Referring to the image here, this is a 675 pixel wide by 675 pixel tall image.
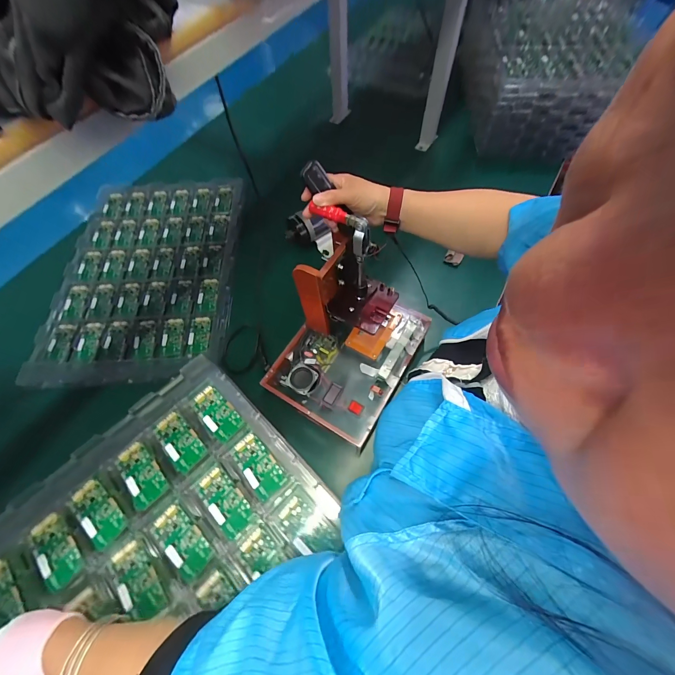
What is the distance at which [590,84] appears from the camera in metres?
0.863

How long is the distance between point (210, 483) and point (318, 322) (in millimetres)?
332

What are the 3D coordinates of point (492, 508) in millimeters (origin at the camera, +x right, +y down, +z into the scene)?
(81, 90, 163)

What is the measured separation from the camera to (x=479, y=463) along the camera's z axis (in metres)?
0.185

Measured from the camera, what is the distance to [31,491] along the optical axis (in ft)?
1.579

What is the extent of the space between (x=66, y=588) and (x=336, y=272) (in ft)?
1.938

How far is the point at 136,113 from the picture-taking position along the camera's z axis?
27.4cm

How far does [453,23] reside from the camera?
3.708 feet

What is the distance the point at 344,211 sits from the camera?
0.431 meters

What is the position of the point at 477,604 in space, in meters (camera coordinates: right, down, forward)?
(0.063, 0.120, 0.140)

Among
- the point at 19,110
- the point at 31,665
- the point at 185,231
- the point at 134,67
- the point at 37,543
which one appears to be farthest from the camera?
the point at 185,231

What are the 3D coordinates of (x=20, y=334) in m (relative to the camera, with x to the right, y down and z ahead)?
(-0.774, -0.008, 0.760)

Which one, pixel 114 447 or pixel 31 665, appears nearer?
pixel 31 665

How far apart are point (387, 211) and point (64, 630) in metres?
0.632

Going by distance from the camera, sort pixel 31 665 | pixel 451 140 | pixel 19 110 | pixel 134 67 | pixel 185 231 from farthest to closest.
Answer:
pixel 451 140, pixel 185 231, pixel 31 665, pixel 134 67, pixel 19 110

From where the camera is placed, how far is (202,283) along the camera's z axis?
80.7cm

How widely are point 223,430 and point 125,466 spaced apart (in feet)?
0.510

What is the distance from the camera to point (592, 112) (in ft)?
2.893

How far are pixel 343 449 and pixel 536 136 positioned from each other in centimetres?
103.3

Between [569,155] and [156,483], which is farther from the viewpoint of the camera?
[569,155]

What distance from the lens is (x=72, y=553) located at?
438mm

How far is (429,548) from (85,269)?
3.342 ft

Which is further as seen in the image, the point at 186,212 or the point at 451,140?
the point at 451,140
